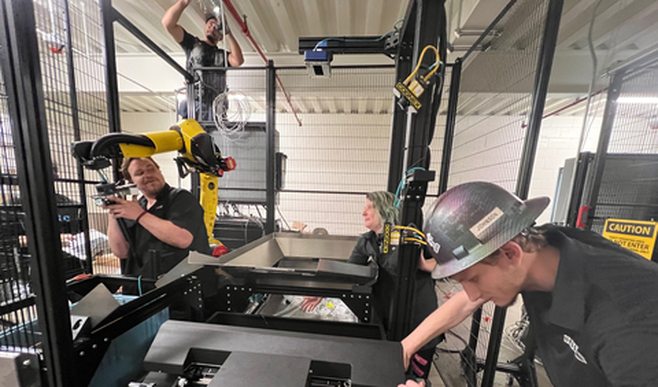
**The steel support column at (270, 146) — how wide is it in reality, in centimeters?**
6.1 cm

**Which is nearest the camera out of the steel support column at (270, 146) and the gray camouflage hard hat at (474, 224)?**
The gray camouflage hard hat

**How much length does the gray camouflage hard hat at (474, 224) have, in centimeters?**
34.5 cm

